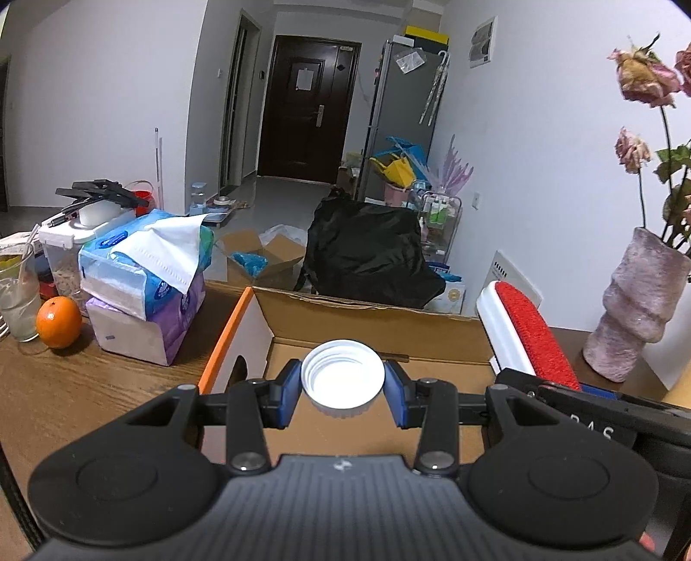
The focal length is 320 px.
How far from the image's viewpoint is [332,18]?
316.7cm

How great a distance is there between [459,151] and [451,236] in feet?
1.97

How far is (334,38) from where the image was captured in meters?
3.34

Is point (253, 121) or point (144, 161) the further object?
point (253, 121)

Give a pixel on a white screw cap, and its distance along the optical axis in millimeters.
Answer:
[343, 375], 147 millimeters

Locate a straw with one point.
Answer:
[25,255]

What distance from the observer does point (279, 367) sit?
327 mm

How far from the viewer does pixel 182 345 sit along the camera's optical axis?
1.077 feet

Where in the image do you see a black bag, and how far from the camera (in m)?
(372, 249), 1.390 m

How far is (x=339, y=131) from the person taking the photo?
13.233 ft

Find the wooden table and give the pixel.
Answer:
(64,389)

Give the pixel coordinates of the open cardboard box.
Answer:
[372, 319]

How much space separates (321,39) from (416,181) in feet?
9.85

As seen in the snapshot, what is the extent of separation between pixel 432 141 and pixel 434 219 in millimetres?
1213

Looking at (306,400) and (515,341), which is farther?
(306,400)

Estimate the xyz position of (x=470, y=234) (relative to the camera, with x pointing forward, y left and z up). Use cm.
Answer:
(164.4, -68.0, 28.8)

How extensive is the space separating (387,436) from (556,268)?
0.95 metres

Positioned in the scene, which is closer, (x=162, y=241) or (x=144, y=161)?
(x=162, y=241)

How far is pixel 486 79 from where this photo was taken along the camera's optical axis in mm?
1489

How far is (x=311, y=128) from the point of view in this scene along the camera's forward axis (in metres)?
4.00

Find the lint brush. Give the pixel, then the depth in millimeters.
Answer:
[530, 335], 175 millimeters

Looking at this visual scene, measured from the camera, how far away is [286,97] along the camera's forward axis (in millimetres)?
3760

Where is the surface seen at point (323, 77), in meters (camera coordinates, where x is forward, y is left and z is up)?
(3.640, 0.275, 2.796)
